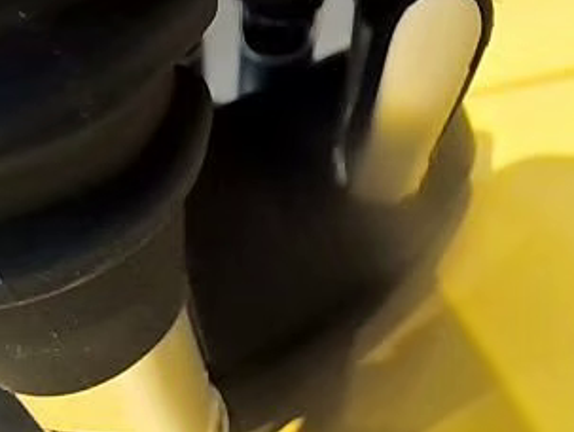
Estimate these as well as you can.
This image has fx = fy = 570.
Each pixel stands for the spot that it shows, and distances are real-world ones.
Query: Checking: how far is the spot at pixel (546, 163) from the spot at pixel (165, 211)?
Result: ~115 millimeters.
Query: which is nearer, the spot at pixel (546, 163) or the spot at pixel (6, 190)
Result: The spot at pixel (6, 190).
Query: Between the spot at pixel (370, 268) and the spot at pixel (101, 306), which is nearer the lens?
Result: The spot at pixel (101, 306).
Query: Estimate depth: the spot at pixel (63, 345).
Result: ~72 millimeters.
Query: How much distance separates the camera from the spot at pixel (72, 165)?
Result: ~58 millimeters.
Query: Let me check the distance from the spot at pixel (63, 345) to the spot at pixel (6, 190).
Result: ~25 millimeters.
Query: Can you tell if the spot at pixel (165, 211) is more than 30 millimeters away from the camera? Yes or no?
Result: Yes.
